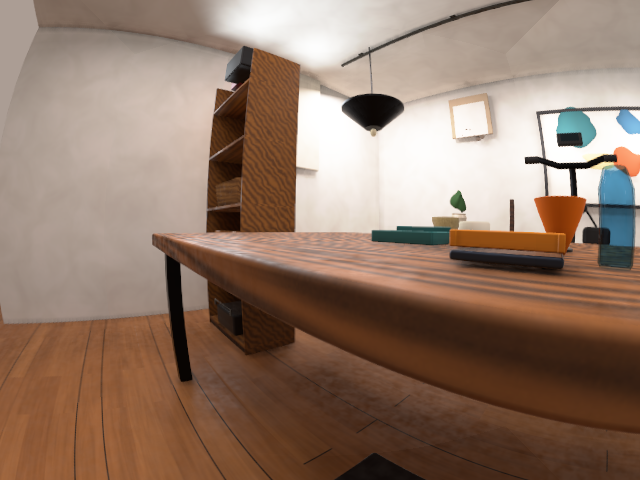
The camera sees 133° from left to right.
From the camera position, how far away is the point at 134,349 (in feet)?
4.608

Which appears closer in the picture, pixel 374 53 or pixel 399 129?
pixel 374 53

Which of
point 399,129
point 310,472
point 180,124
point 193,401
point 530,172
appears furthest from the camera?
point 399,129

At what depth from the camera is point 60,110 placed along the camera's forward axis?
138.4cm

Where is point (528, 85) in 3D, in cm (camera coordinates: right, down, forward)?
(245.6, -182.0, 221.2)

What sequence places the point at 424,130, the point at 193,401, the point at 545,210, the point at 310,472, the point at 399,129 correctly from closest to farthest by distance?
1. the point at 545,210
2. the point at 310,472
3. the point at 193,401
4. the point at 424,130
5. the point at 399,129

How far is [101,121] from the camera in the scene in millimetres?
1666

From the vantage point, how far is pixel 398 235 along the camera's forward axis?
24.61 inches

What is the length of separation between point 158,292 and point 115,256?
1.659 ft

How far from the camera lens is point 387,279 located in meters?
0.195

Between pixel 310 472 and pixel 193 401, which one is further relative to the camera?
pixel 193 401

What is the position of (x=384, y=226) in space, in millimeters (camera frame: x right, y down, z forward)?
(959, -201, 4006)

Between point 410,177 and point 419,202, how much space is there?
0.385 metres

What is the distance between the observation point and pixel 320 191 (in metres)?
3.299

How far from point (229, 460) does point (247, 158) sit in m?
1.483

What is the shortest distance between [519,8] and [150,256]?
3835 mm

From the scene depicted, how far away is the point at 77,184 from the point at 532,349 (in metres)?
2.619

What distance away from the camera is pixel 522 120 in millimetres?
2360

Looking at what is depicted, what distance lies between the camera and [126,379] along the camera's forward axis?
1059 millimetres

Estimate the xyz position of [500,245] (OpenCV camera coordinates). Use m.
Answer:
(0.175, 0.005, 0.226)

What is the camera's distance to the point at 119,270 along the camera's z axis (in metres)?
1.887

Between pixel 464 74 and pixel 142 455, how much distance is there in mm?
4106

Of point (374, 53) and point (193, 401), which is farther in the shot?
point (374, 53)
